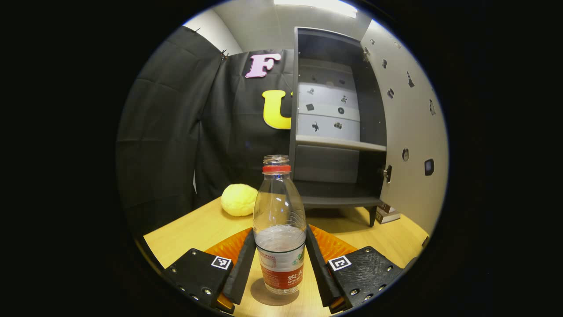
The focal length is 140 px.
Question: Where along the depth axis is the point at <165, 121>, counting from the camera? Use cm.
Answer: 64.6 centimetres

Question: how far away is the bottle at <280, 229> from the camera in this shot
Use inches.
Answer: 4.5 inches

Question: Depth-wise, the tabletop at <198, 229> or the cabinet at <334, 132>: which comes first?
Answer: the tabletop

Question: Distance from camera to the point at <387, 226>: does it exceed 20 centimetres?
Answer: yes

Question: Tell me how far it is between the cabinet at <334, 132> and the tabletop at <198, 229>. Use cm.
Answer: 76.8 centimetres

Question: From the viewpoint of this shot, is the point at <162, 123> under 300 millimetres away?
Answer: no

